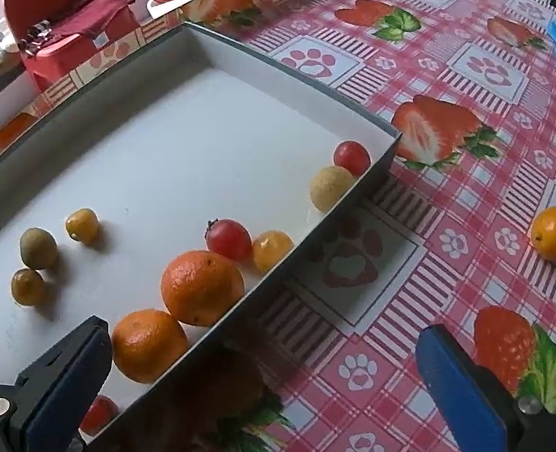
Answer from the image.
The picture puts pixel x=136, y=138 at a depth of 245 mm.
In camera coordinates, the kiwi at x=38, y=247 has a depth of 182 mm.
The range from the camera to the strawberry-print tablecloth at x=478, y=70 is 278 mm.
